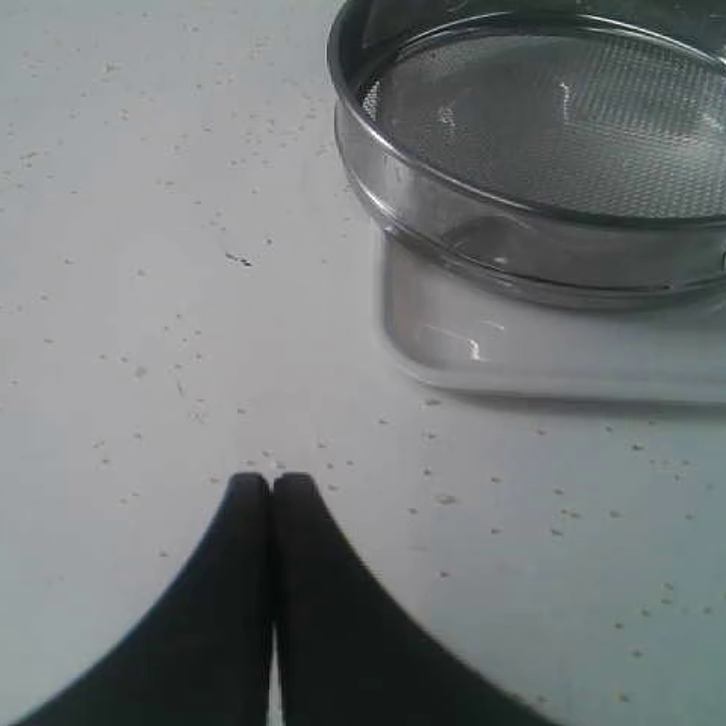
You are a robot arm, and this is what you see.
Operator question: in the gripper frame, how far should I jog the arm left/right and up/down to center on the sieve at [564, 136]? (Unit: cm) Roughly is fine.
Shift 13 cm to the right and 4 cm up.

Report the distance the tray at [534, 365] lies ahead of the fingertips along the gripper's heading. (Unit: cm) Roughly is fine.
About 15 cm, forward only.

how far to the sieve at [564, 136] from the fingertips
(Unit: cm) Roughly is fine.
Looks like 28 cm.

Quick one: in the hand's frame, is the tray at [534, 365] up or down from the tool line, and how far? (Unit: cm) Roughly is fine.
The gripper's vertical error to the tray at [534, 365], expressed in its own frame, is 4 cm down.

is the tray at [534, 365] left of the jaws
no

